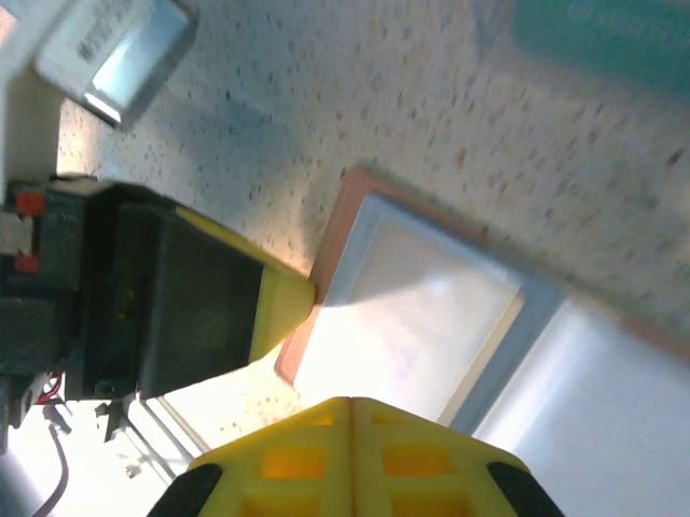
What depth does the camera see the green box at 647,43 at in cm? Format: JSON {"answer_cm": 10.7}
